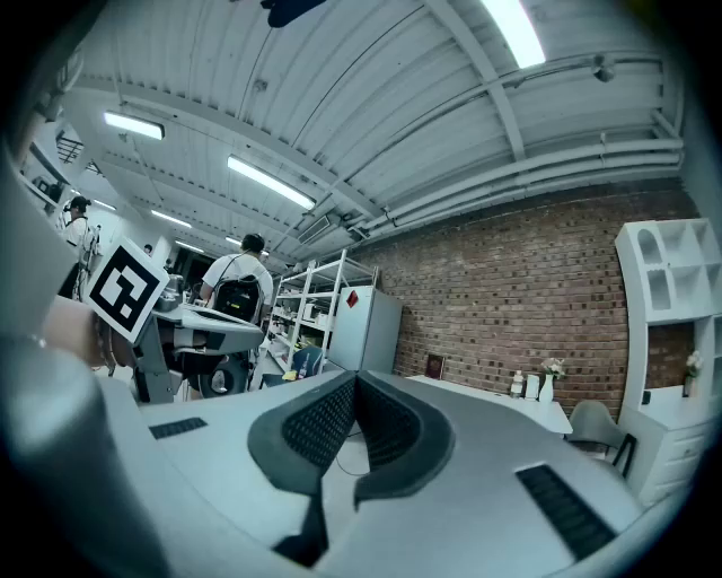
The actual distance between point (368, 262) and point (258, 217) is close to 2.53 meters.
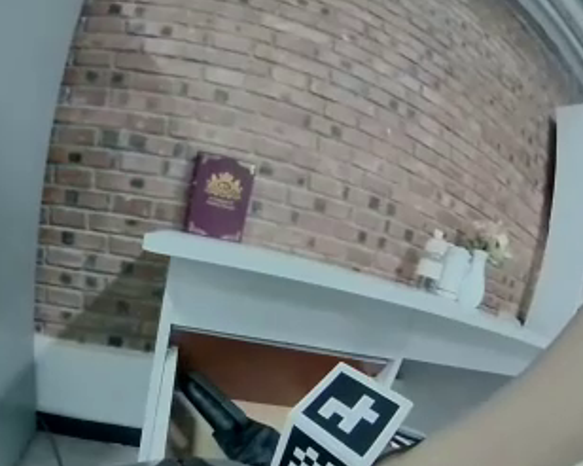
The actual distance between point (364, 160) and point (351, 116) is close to 0.14 meters.
